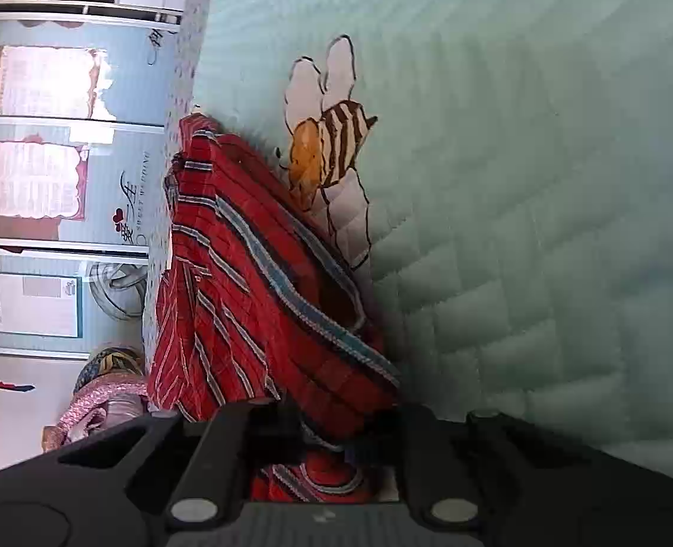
- I want to know how far the bee at (332, 144) is from the camera.
- about 19 centimeters
- I need to know: is the spot at pixel (244, 538) nearer the camera than the spot at pixel (50, 287) is? (Y/N)
- Y
- The spot at pixel (27, 356) — depth?
- about 216 centimeters
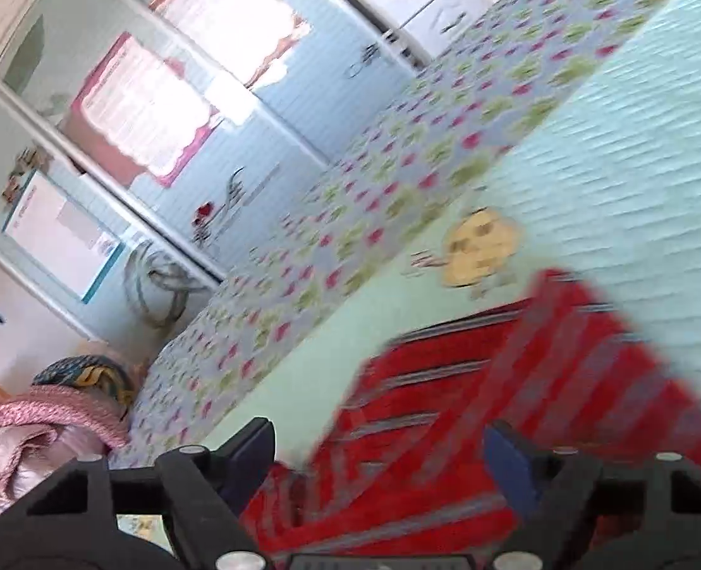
- I want to know how far the pale wardrobe at (84, 112) is from the camera.
- about 171 centimeters
- I need to know: is the spot at pixel (164, 309) nearer the camera than the spot at pixel (306, 432) is? (Y/N)
- N
- The spot at pixel (603, 61) — depth?
- about 45 centimeters
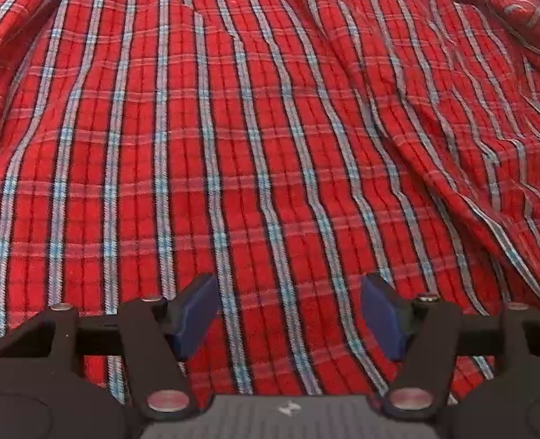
- I want to know how far the shirt at (239, 94) is from the camera.
- about 24 centimeters
- I need to know: is the spot at pixel (160, 312) nearer the camera than the spot at pixel (250, 86) is? (Y/N)
- Y
- The spot at pixel (401, 319) — depth?
- about 9 centimeters
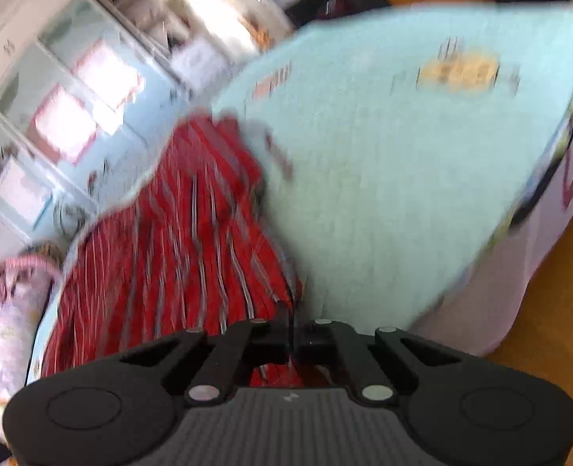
- I want to know how far the spot at pixel (133, 120) is from the camera.
- about 215 centimeters
- I need to know: is the spot at pixel (41, 190) nearer the camera than the spot at pixel (415, 362) is? (Y/N)
- N
- The spot at pixel (159, 368) — depth?
- about 6 centimeters
